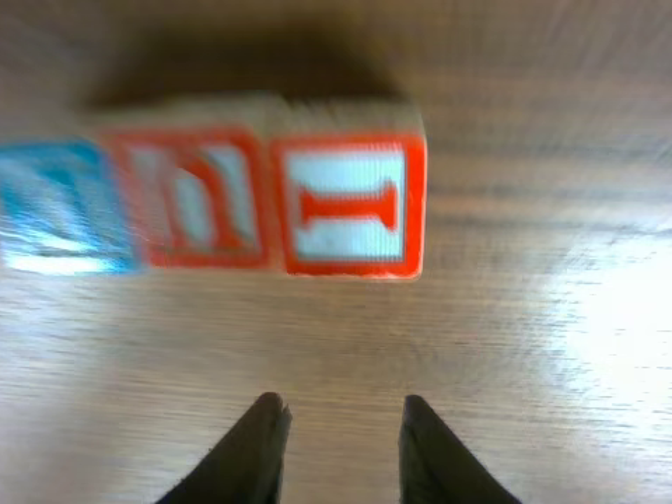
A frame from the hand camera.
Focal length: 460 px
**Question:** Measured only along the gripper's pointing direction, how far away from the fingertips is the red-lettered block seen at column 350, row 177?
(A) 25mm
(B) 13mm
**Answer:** B

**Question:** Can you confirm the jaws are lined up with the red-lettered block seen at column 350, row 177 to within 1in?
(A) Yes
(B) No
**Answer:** B

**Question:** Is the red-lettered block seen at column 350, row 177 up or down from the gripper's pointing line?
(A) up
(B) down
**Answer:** A

